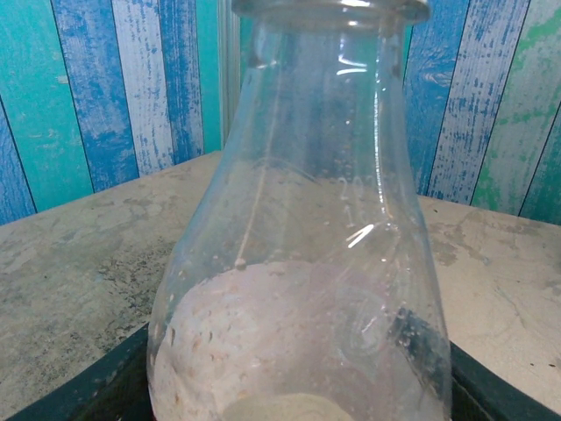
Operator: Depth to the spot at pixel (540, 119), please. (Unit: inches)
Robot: Approx. 21.6 inches
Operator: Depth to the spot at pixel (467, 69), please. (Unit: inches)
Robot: Approx. 22.6 inches
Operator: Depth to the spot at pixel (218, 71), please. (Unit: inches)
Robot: Approx. 31.2 inches
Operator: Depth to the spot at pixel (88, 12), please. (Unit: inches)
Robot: Approx. 20.4 inches
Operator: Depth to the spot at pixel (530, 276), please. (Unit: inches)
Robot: Approx. 16.0 inches
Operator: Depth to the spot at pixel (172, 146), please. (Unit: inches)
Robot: Approx. 28.4 inches
